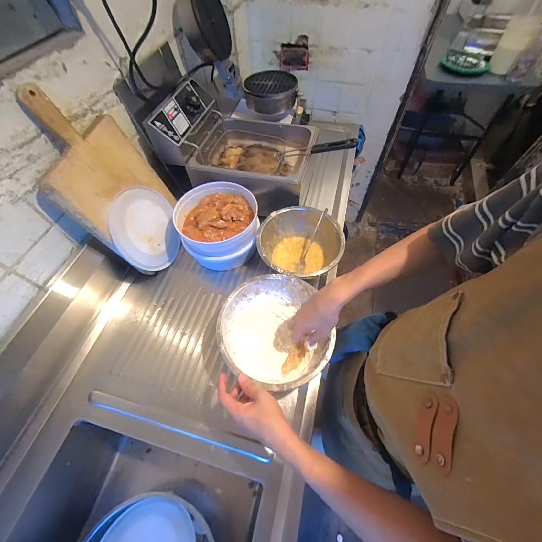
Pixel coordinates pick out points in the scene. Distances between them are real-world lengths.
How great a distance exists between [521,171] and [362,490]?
161.6cm

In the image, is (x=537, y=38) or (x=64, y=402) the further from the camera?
(x=537, y=38)

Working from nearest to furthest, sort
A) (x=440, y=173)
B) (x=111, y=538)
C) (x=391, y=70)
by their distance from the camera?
(x=111, y=538), (x=391, y=70), (x=440, y=173)

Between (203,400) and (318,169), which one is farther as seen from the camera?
(318,169)

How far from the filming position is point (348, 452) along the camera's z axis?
0.499 meters

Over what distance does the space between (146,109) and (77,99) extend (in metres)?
0.184

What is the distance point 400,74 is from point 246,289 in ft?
3.655

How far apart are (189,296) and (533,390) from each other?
629 mm

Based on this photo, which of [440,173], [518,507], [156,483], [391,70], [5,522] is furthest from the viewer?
[440,173]

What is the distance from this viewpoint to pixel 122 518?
52.9 cm

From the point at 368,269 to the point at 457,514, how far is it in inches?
11.86

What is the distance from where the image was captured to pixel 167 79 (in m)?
0.721

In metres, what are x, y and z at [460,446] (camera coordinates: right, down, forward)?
(0.173, 0.160, 0.227)

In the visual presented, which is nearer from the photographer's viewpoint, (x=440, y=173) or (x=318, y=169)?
(x=318, y=169)

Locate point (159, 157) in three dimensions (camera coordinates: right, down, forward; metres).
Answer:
(-0.320, -0.325, 0.716)

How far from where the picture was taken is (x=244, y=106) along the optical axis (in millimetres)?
894

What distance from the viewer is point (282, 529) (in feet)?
1.395

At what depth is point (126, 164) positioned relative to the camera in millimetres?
591

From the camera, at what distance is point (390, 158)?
2003 mm

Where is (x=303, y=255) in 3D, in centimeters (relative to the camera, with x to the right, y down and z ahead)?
(8.8, -4.2, 67.8)

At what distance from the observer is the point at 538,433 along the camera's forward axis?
0.175m

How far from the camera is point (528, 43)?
1341 millimetres

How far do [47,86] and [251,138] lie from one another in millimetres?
508
